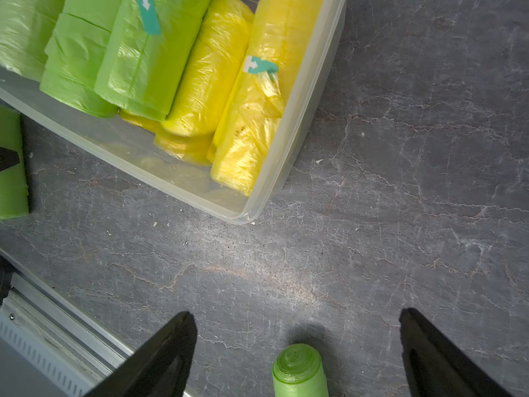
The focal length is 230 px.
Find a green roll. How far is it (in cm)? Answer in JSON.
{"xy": [298, 375], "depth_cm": 20.7}
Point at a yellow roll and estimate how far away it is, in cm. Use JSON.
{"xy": [285, 19], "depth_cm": 14.1}
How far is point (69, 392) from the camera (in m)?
0.343
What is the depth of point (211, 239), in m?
0.268
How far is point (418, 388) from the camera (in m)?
0.078
